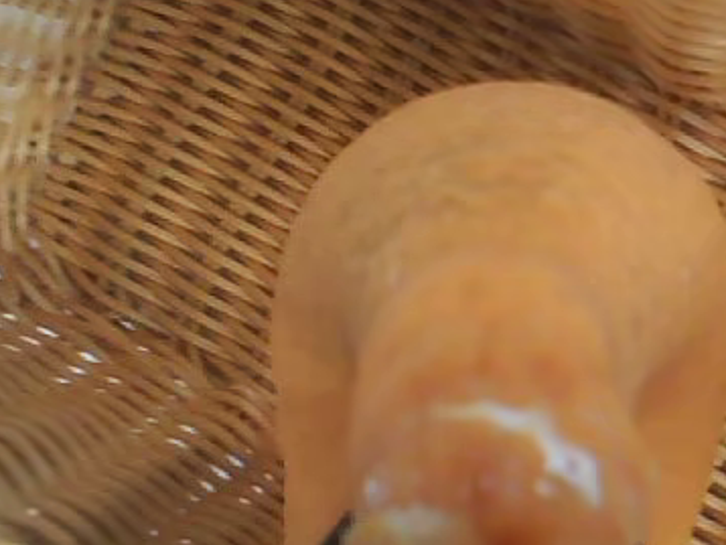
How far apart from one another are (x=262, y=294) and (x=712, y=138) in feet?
0.372

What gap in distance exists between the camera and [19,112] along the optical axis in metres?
0.263

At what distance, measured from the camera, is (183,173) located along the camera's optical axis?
0.262 m

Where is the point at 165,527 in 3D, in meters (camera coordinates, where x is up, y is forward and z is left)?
(-0.051, 0.220, 0.039)

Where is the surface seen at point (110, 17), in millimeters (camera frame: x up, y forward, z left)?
(64, 266, 63)

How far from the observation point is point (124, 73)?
26.7cm

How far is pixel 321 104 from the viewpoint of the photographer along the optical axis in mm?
254

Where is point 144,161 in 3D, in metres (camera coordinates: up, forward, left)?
(0.028, 0.265, 0.054)

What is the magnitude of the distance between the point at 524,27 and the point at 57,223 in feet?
0.412

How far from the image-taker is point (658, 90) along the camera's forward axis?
0.771 feet

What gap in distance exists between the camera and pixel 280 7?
0.257 metres

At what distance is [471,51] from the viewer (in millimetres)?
245

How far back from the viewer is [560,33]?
0.241 meters

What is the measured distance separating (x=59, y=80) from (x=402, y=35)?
86mm

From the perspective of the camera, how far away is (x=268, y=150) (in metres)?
0.256

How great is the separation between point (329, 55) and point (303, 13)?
1.3cm

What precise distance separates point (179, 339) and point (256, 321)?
20 millimetres

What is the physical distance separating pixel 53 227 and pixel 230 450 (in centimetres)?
7.3
